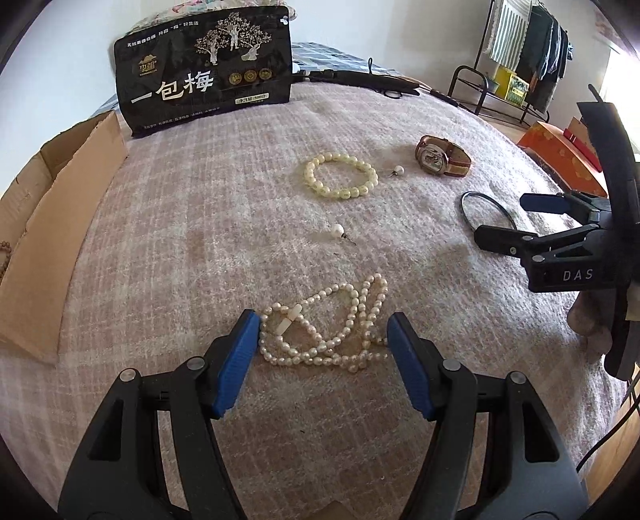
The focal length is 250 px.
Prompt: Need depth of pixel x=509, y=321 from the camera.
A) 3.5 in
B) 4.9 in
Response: B)

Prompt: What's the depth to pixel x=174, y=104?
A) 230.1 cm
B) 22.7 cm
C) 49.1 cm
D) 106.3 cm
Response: B)

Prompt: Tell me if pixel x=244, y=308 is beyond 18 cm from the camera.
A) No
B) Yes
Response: A)

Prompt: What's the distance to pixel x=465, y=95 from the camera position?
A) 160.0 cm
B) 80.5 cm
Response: A)

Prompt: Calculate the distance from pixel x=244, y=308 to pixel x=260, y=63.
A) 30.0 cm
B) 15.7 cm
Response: A)

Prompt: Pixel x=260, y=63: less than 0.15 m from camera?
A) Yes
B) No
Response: B)

